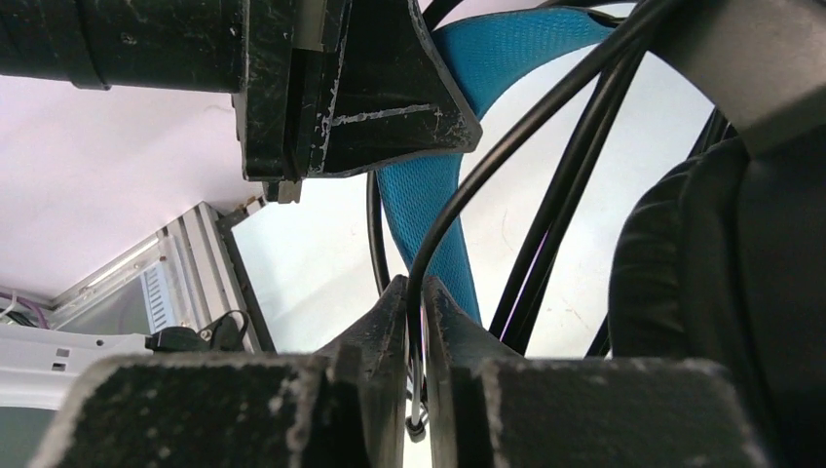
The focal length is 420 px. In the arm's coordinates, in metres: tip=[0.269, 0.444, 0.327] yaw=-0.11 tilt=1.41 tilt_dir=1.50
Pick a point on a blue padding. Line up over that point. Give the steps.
Blue padding: at (494, 46)
Going straight down, the gripper lands at: (505, 405)
Error right in the picture ~ 0.040 m, after correcting for the viewing angle (in raw pixels, the point is left of the landing spot)
Error up in the picture ~ 0.071 m
Picture right, in the arm's axes = (cos(yaw), sin(yaw)) = (cos(-0.11), sin(-0.11)) = (0.994, -0.110)
Picture up, in the arm's axes = (-sin(yaw), cos(yaw)) = (0.110, 0.994)
Move = error right * picture right + error up * picture up = 0.040 * (0.994, -0.110) + 0.071 * (0.110, 0.994) = (0.048, 0.066) m
Goal = tip + move = (0.269, 0.444) + (0.048, 0.066) = (0.317, 0.510) m
Length of the move = sqrt(0.048**2 + 0.066**2) = 0.082 m
Lined up already (within 0.02 m)? 0.082 >= 0.02, so no
